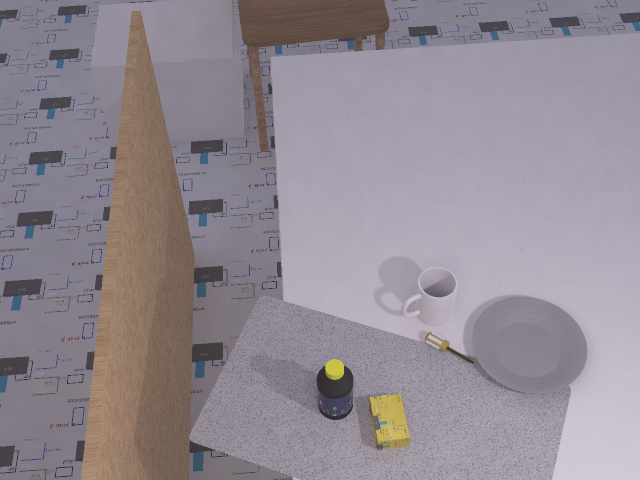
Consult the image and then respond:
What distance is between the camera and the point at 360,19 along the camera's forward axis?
2.589m

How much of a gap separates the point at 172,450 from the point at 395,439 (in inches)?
28.94

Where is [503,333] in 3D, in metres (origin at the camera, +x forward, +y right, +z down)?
(1.555, 0.326, 0.166)

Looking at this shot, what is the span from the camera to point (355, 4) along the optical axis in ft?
8.648

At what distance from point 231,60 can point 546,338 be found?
1509 mm

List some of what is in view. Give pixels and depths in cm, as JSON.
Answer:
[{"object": "mug", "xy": [431, 306], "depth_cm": 152.6}, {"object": "bottle", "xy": [335, 390], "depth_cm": 139.3}]

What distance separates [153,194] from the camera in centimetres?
194.8

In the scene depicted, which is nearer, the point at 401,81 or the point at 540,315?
the point at 540,315

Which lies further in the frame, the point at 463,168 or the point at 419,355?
the point at 463,168

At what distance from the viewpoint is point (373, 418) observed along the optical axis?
1.427m

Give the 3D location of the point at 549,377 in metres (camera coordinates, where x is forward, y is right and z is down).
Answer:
(1.492, 0.392, 0.235)

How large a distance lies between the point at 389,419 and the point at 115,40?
1.775 metres

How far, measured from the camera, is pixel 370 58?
2.046 meters

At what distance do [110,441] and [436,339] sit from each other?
573 mm

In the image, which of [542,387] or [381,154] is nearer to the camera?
[542,387]

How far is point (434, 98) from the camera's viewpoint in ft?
6.410

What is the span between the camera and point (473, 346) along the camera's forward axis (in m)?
1.517

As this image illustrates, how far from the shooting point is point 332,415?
1449 mm
